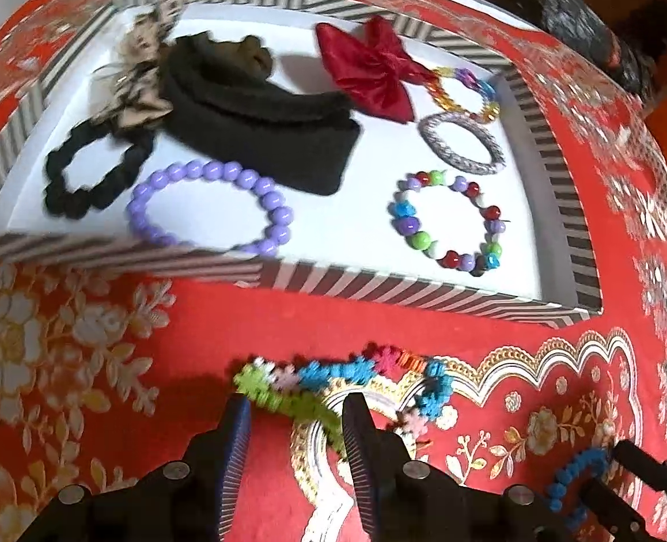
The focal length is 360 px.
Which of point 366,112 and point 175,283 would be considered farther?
point 366,112

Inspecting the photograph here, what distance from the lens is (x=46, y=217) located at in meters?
0.134

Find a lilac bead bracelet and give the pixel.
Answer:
(206, 214)

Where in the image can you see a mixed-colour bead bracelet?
(454,220)

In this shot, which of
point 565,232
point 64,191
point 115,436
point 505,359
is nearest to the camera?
point 115,436

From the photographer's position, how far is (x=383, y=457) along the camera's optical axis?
0.083m

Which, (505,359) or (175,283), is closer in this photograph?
(175,283)

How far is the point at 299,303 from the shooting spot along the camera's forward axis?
0.153 meters

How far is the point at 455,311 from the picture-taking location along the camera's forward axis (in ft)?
0.553

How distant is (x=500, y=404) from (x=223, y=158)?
18.8cm

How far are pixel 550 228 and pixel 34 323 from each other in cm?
29.7

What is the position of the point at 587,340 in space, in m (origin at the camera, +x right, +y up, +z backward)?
(0.178, -0.041, -0.196)

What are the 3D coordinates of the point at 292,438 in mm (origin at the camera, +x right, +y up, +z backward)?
(-16, -67, -131)

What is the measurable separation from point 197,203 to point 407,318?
4.45 inches

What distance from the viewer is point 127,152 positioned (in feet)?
0.480

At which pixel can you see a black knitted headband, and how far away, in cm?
(264, 122), 14.1 cm

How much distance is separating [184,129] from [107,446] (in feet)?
0.487

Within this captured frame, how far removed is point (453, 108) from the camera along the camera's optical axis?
23.3cm

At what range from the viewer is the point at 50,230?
0.132 metres

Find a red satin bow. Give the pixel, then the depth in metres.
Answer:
[373, 64], 0.198 metres

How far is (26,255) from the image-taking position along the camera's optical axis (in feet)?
0.382
